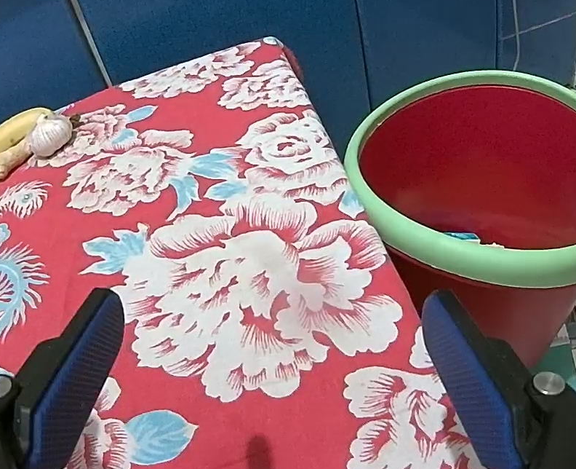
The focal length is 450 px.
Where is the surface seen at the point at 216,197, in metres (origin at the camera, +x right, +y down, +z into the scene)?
(-0.053, -0.027, 0.328)

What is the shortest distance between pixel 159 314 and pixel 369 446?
0.146 meters

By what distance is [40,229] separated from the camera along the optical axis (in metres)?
0.352

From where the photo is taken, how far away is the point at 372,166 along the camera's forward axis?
383 millimetres

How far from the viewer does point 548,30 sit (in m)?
0.969

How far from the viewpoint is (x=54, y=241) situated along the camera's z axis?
13.21 inches

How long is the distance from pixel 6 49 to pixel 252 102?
453 millimetres

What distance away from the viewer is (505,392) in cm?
7.6

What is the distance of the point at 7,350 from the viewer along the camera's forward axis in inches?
10.34

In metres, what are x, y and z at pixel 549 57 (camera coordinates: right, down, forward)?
(0.747, -0.472, 1.035)

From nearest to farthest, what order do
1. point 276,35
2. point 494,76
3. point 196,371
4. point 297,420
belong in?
point 297,420 → point 196,371 → point 494,76 → point 276,35

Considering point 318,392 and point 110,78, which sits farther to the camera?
point 110,78

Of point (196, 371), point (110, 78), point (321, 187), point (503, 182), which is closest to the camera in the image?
point (196, 371)

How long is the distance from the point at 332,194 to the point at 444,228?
0.869 feet

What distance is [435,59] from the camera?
34.83 inches

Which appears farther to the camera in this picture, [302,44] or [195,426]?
[302,44]

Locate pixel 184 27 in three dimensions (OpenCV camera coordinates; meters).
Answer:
(-0.168, -0.330, 0.651)

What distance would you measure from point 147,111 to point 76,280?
0.235 meters

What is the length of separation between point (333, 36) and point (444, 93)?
0.430m

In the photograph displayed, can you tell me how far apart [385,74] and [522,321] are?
69.0cm

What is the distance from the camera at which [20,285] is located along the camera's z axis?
1.002 ft

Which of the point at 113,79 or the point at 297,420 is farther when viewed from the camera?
the point at 113,79

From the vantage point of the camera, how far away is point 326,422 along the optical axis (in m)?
0.198
